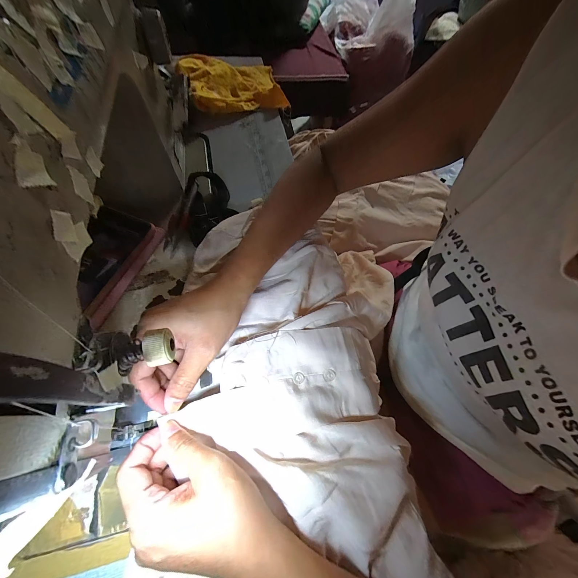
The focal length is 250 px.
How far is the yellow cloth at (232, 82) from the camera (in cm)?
44.5
